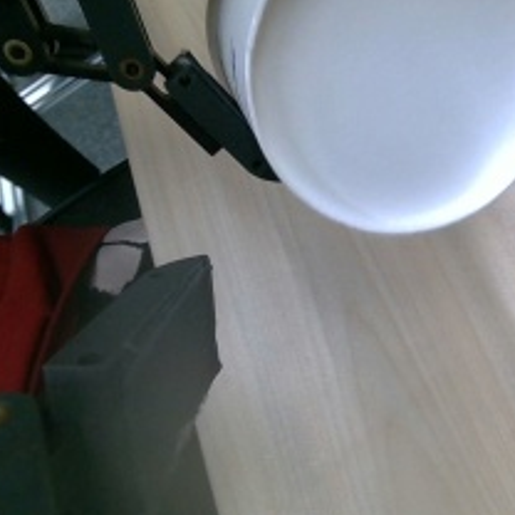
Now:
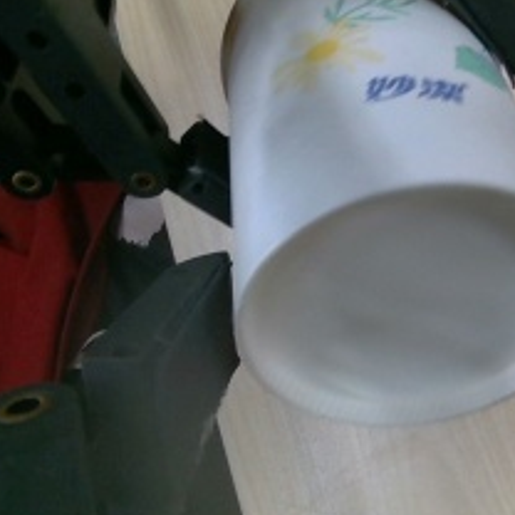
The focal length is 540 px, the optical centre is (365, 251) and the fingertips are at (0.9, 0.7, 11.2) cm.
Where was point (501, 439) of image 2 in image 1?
[469, 415]
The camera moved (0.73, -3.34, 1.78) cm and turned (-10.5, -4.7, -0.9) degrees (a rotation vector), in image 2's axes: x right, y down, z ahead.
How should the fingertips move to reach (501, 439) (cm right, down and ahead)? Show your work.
In image 1: (469, 415)
Lens distortion: small
Corrected for the turn = (469, 415) rotated by (10.5, 4.7, 0.9) degrees = (509, 315)
Parallax in y = 315 - 439 = -124 px
Pixels from centre = 315 - 251 = 64 px
Depth = (focal length * move down - pixels from centre * move ahead) / parallax = (540 * (-3.34) - 64 * 1.78) / (-124) = (-1803.6 - 113.92) / (-124) = -1917.52 / (-124) = 15.5 cm
Right of the camera = (x - centre x) * depth / focal length = (501 - 365) * 15.5 / 540 = 3.9 cm
Down from the camera = (y - centre y) * depth / focal length = (439 - 251) * 15.5 / 540 = 5.4 cm
Offset = (right, down, depth) - fingertips = (3.9, 5.4, 15.5) - (0.9, 0.7, 11.2) = (3.0, 4.7, 4.3) cm
Between the fingers? no
